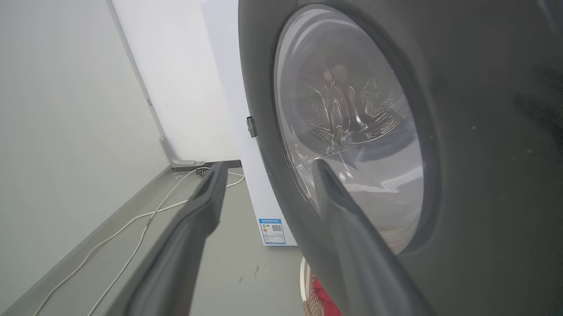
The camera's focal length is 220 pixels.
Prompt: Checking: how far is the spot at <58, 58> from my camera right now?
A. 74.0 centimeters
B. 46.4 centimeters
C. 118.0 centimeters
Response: A

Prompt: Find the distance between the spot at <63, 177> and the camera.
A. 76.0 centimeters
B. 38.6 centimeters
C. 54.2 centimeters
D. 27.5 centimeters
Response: A

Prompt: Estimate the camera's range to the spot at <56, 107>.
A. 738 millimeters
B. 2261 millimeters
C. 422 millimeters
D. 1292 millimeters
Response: A

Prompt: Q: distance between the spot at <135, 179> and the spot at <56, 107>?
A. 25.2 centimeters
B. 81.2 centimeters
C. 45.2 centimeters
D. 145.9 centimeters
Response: C

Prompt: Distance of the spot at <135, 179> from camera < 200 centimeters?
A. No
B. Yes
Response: B

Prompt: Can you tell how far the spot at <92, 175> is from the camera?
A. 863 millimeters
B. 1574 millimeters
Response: A

